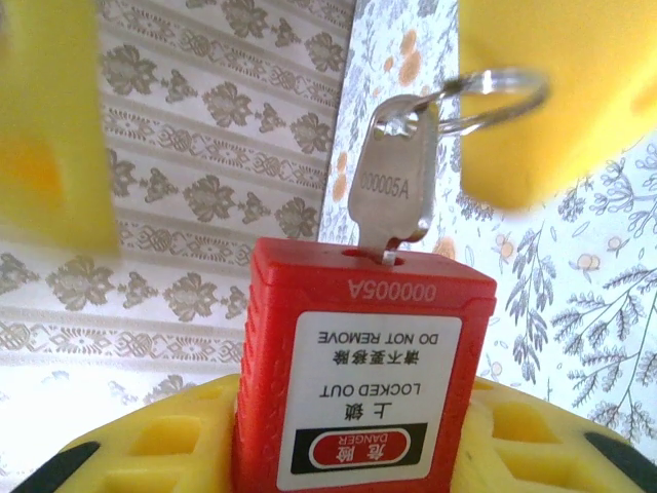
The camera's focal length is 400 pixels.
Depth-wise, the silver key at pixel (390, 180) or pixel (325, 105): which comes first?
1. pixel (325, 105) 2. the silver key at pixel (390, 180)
2. the silver key at pixel (390, 180)
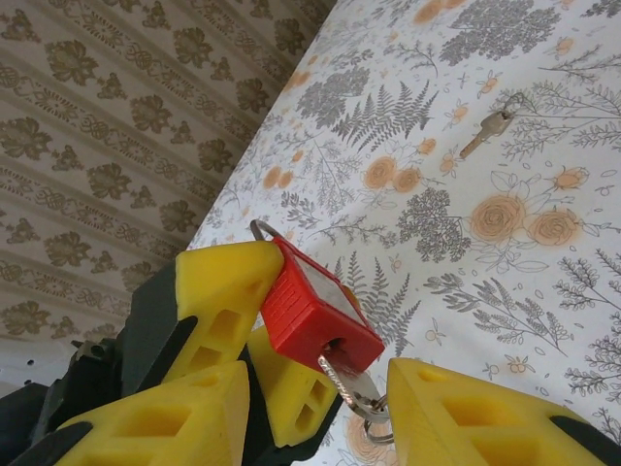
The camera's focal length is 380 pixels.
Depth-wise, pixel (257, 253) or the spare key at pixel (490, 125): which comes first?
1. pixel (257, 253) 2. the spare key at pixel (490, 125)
1. pixel (257, 253)
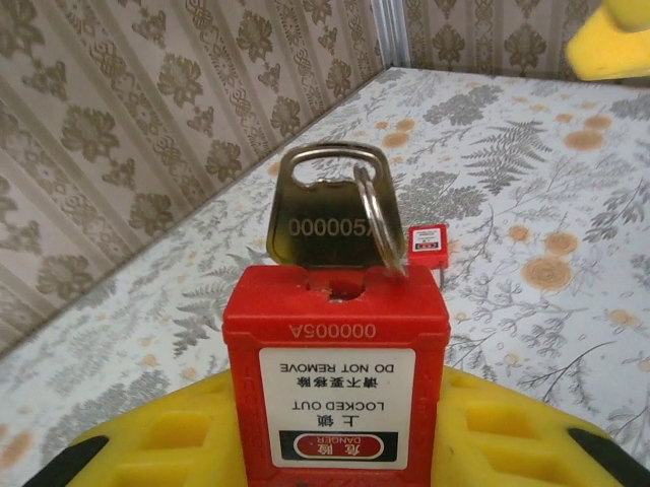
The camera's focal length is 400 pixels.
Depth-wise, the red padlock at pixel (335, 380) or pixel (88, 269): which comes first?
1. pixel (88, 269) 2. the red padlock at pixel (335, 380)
2. the red padlock at pixel (335, 380)
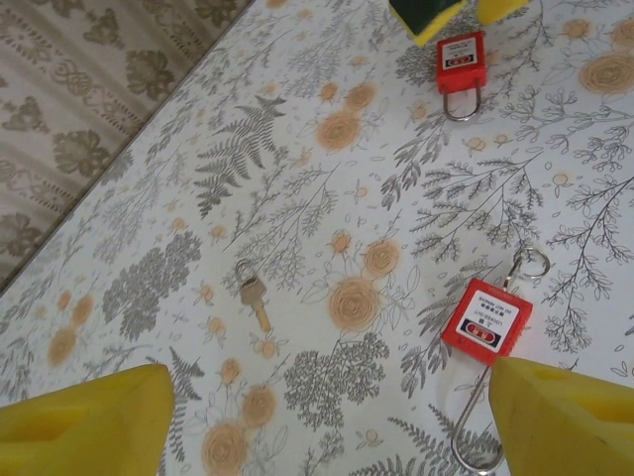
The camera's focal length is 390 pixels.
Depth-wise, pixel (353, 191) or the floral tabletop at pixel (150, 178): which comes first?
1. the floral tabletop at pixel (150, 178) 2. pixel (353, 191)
2. pixel (353, 191)
